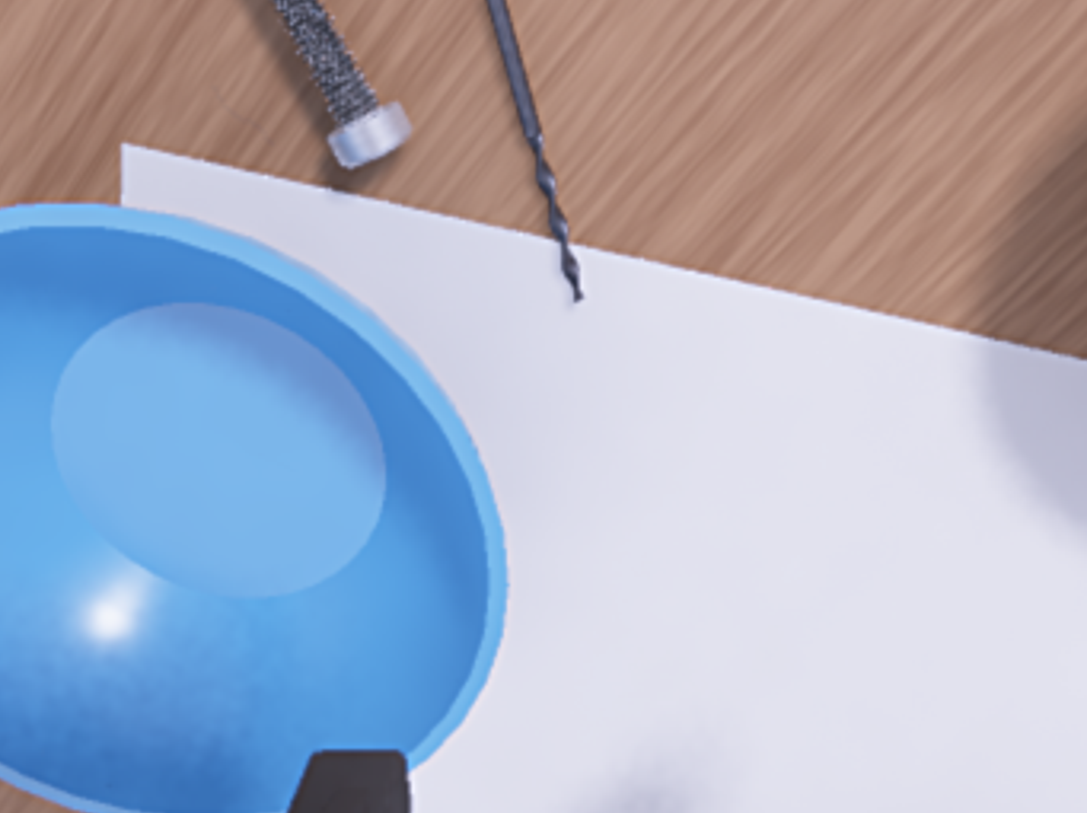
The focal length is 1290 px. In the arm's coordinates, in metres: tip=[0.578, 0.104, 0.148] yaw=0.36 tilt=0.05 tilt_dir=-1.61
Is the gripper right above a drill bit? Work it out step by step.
Drill bit: at (530, 129)
Going straight down, the gripper lands at: (758, 374)
Gap right in the picture ≈ -0.037 m
Gap up in the picture ≈ 0.044 m
Picture right, in the arm's axes = (cos(yaw), sin(yaw)) = (cos(0.36), sin(0.36)) = (0.936, 0.352)
Picture up, in the arm's axes = (-sin(yaw), cos(yaw)) = (-0.352, 0.936)
Move = gap right · picture right + gap up · picture up = -0.037 · (0.936, 0.352) + 0.044 · (-0.352, 0.936) = (-0.050, 0.028) m
New position = tip + move = (0.578, 0.104) + (-0.050, 0.028) = (0.528, 0.132) m
Distance to move = √((-0.050)² + 0.028²) = 0.057 m
Lined up (within 0.02 m)? 0.057 ≥ 0.02, so no
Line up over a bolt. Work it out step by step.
Bolt: at (317, 33)
Going straight down, the gripper lands at: (758, 374)
Gap right in the picture ≈ -0.067 m
Gap up in the picture ≈ 0.058 m
Picture right, in the arm's axes = (cos(yaw), sin(yaw)) = (cos(0.36), sin(0.36)) = (0.936, 0.352)
Picture up, in the arm's axes = (-sin(yaw), cos(yaw)) = (-0.352, 0.936)
Move = gap right · picture right + gap up · picture up = -0.067 · (0.936, 0.352) + 0.058 · (-0.352, 0.936) = (-0.083, 0.031) m
New position = tip + move = (0.578, 0.104) + (-0.083, 0.031) = (0.495, 0.135) m
Distance to move = √((-0.083)² + 0.031²) = 0.089 m
Lined up before the move (within 0.02 m)? 0.089 ≥ 0.02, so no
